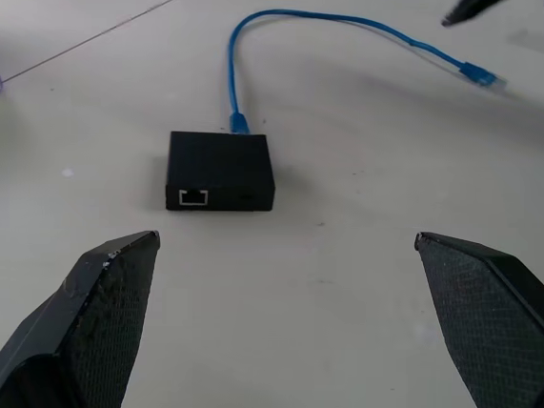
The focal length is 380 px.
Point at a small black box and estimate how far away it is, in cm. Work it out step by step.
Pixel: (220, 172)
Edge pixels: (168, 171), (272, 171)
Span in pixels = 272 - 168 = 104 px
True span ≈ 5.0 cm
Depth = focal length * true span / span in pixels = 380 * 5.0 / 104 = 18.3 cm
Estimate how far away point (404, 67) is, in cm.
29.6
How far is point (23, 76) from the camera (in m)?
0.229
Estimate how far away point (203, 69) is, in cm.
25.2
